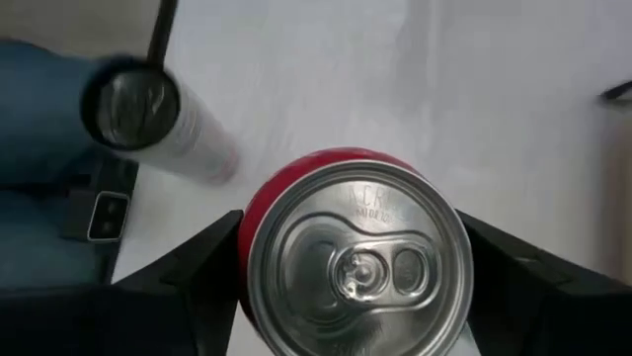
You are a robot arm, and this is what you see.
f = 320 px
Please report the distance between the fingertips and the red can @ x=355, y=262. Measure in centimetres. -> 2.6 centimetres.
